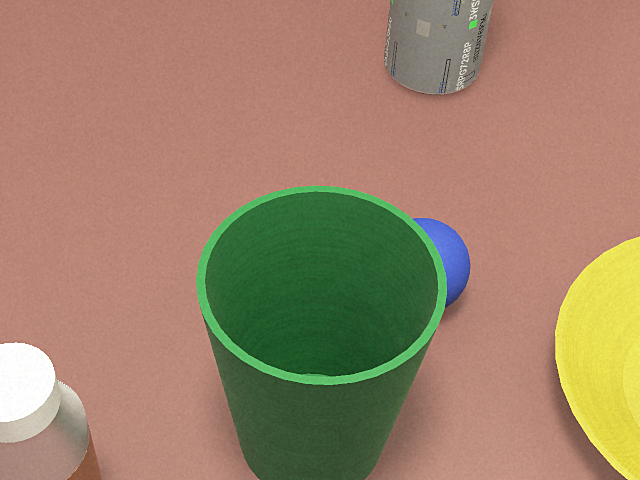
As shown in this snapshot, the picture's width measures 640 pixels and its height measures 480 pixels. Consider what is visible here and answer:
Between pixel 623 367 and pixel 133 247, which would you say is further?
pixel 133 247

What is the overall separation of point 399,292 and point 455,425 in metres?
0.081

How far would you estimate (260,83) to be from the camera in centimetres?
58.2

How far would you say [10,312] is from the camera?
1.571 ft

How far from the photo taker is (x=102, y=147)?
54.6 cm

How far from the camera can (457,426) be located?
0.451 meters

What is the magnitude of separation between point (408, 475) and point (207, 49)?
0.909ft

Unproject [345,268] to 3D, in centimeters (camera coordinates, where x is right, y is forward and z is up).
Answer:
(1.0, 41.4, -1.1)

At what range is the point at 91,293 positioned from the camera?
1.598ft

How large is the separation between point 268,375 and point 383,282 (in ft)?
0.273

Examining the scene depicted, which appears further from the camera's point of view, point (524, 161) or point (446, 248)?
point (524, 161)

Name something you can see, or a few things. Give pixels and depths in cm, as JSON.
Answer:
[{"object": "cup", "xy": [321, 318], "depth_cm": 43.6}]

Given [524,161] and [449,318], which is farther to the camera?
[524,161]

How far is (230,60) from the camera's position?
0.593m

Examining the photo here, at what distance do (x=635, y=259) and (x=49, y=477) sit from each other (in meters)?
0.275

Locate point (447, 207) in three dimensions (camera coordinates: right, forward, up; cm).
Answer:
(6.3, 52.9, 1.6)

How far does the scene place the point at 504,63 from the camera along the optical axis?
1.970ft

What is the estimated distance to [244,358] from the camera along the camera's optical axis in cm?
34.3
